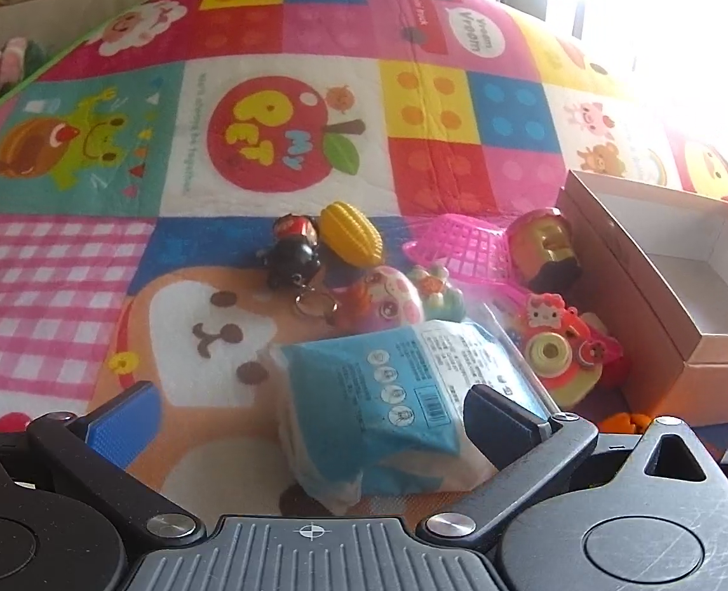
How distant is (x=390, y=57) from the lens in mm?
460

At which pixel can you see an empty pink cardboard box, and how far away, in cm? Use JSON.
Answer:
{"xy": [690, 285], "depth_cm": 34.8}

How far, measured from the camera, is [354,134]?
427 millimetres

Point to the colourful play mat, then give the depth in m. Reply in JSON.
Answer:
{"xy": [55, 266], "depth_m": 0.287}

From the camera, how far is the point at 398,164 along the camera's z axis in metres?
0.426

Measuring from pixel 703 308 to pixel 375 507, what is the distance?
32.0 centimetres

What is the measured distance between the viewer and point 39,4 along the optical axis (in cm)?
76.8

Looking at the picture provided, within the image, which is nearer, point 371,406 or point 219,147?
point 371,406

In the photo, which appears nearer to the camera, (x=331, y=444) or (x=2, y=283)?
(x=331, y=444)

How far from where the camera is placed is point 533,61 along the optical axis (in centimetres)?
50.4

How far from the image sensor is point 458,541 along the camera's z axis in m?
0.062

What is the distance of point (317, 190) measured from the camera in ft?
1.306

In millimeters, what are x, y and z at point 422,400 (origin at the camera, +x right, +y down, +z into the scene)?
(23, 40, 176)

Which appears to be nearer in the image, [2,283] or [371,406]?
[371,406]

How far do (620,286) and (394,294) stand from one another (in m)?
0.140

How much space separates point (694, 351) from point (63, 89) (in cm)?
58.8

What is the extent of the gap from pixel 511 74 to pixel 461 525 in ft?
1.757

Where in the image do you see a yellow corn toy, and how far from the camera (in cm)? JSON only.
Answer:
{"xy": [350, 233], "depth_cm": 31.5}

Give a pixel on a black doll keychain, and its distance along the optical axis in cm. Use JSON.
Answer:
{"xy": [293, 254], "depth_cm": 28.6}

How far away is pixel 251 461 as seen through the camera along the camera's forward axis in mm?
195

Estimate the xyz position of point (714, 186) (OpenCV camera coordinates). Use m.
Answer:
(0.507, -0.144, 0.527)
